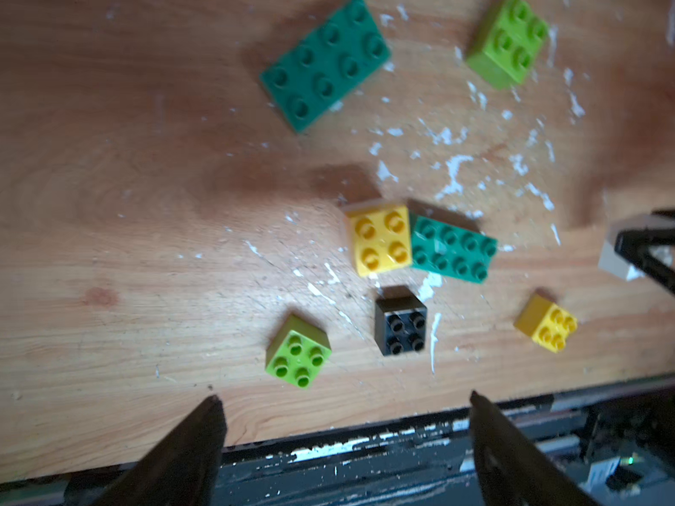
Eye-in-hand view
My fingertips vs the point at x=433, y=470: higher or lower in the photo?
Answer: higher
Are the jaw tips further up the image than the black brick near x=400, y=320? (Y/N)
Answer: N
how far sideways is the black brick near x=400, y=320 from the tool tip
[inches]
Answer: 1.5 in to the right
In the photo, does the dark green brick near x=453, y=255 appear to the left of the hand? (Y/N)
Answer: N
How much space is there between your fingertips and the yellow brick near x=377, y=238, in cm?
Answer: 8.1 cm
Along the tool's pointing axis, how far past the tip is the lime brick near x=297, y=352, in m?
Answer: 0.071 m
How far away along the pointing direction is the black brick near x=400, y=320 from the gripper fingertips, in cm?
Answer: 8.8 cm
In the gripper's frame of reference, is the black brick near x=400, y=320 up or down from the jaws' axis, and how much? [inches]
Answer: 1.5 in down
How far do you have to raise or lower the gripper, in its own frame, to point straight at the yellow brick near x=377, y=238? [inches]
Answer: 0.9 in up
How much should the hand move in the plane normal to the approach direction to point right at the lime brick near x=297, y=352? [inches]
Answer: 1.1 in to the left; 1.9 in down
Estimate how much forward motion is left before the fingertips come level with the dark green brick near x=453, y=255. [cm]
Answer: 10.6 cm
